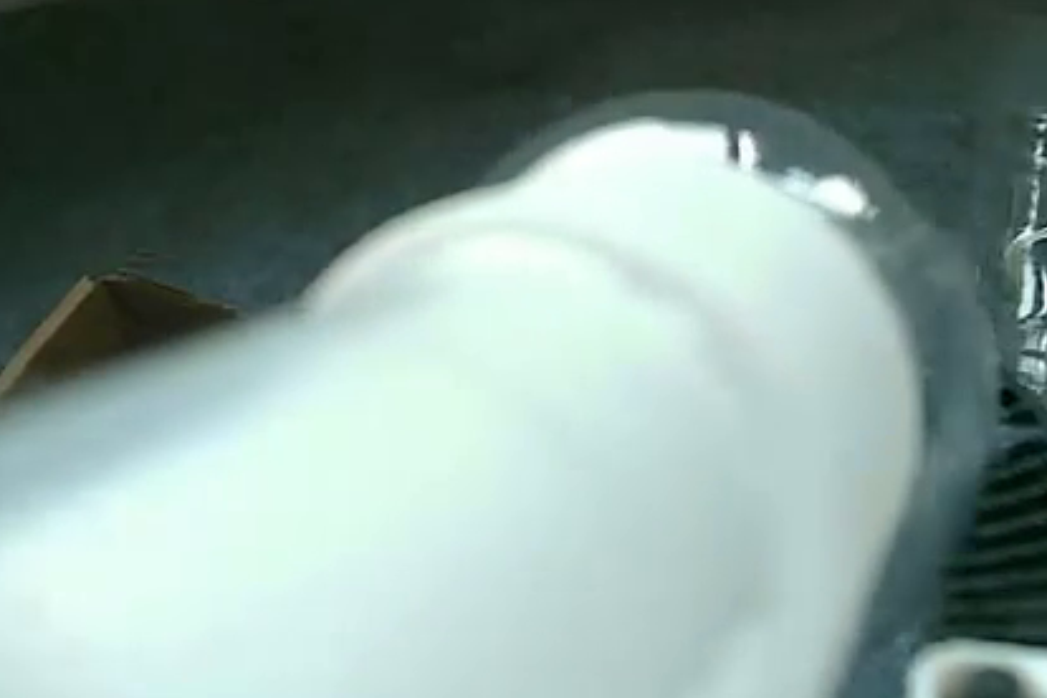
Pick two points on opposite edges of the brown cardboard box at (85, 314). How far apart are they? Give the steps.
Real size ≈ 2.2 cm
Opposite edges: (75, 287), (104, 362)
Apparent size = √((104 − 75)² + (362 − 287)²) = 80 px
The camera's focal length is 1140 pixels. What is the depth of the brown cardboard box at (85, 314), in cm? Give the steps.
Depth = focal length × real size ÷ apparent size = 1140 × 2.2 ÷ 80 = 31.4 cm
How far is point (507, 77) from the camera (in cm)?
39.5
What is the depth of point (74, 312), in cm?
30.7
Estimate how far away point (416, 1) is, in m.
0.431
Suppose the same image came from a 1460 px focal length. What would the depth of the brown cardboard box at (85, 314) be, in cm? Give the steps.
Depth = focal length × real size ÷ apparent size = 1460 × 2.2 ÷ 80 = 40.2 cm
